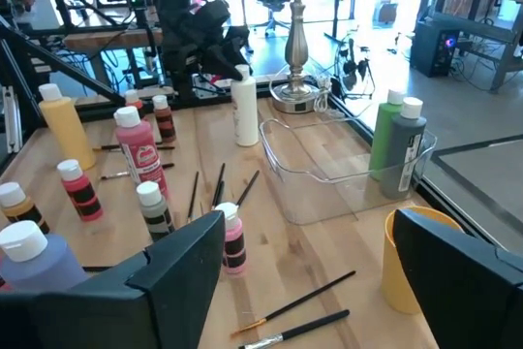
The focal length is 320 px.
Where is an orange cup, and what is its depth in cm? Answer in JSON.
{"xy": [397, 291], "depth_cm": 34.7}
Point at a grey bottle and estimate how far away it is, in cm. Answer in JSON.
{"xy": [408, 126], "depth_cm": 44.8}
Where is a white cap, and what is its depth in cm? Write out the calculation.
Location: (20, 238)
Edges: (10, 224), (32, 258)
Span in pixels = √((32 − 10)² + (258 − 224)²) = 40 px
Real span ≈ 3.3 cm
Depth = focal length × real span ÷ span in pixels = 320 × 3.3 ÷ 40 = 26.4 cm
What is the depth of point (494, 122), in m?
2.546
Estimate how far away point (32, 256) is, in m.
0.256
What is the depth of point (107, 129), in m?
0.750
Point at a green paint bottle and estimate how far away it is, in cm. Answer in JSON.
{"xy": [390, 108], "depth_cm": 48.8}
